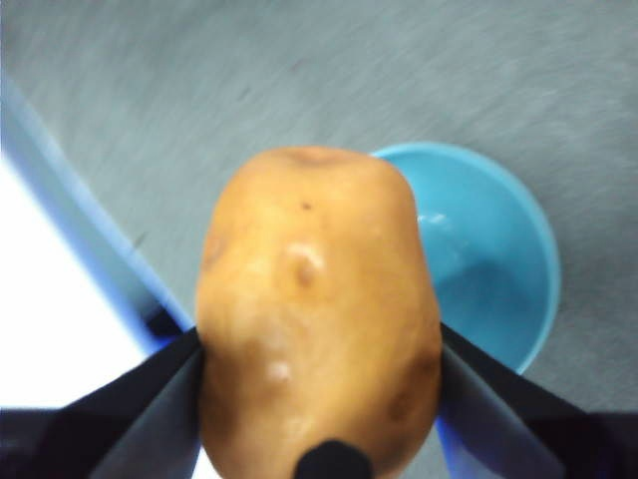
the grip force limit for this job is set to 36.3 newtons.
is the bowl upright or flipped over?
the bowl is upright, with its open side facing up.
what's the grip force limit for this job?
the grip force limit is 36.3 newtons.
Along the viewing direction, how far away is the bowl at column 493, row 260?
23.9 centimeters
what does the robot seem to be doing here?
it seems to be moving a potato-like object to or from a blue bowl.
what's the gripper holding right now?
an orange-brown potato-like object
